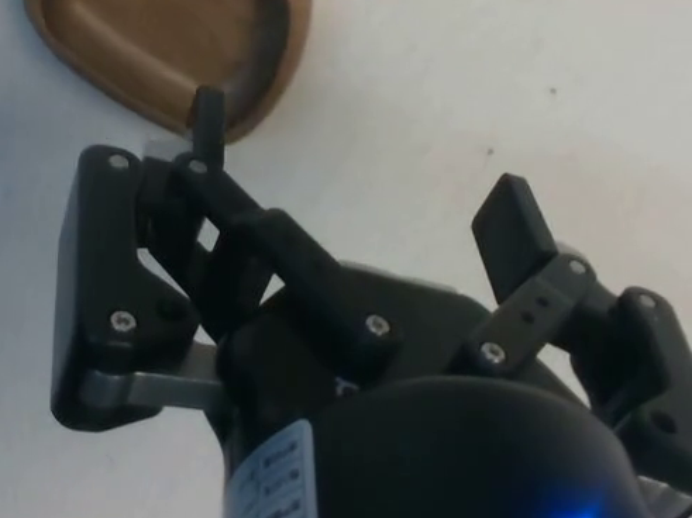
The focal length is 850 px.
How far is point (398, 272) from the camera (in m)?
0.40
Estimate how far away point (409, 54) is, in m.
0.33
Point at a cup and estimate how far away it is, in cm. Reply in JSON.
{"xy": [172, 23], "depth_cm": 31.1}
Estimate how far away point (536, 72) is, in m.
0.34
